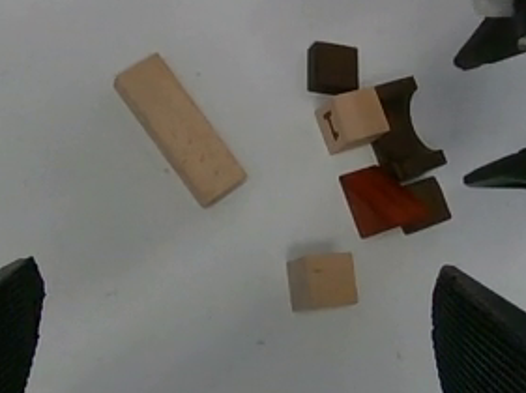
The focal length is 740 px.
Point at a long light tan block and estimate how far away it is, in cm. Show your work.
Location: (148, 88)
Edge pixels: (133, 66), (226, 193)
Size in the image = sqrt((226 - 133)^2 + (193 - 66)^2) = 157 px
Real size ≈ 9.0 cm
Depth = focal length * real size / size in the image = 740 * 9.0 / 157 = 42.4 cm
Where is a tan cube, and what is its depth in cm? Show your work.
Location: (321, 281)
Edge pixels: (288, 285), (354, 277)
Size in the image = sqrt((354 - 288)^2 + (285 - 277)^2) = 66 px
Real size ≈ 3.8 cm
Depth = focal length * real size / size in the image = 740 * 3.8 / 66 = 42.6 cm
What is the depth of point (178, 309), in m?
0.411
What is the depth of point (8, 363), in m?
0.131
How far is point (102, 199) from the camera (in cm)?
41.1
